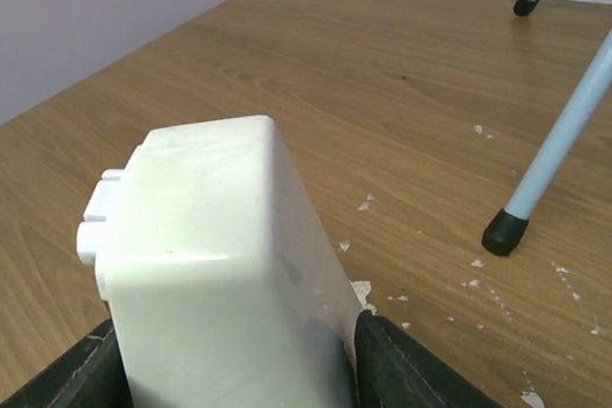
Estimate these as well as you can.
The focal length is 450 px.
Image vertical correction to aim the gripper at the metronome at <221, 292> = Up
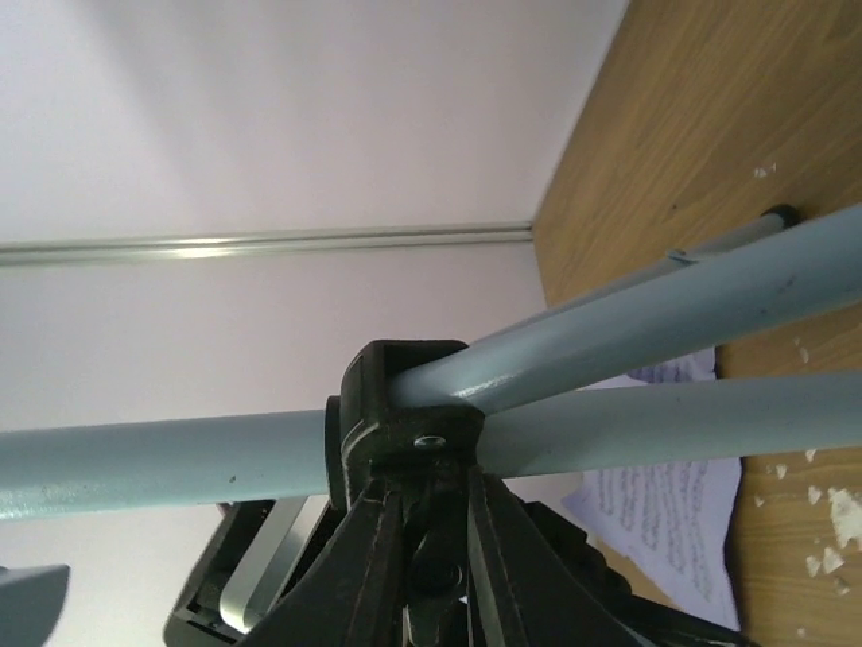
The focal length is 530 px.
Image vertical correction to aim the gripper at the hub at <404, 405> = Up
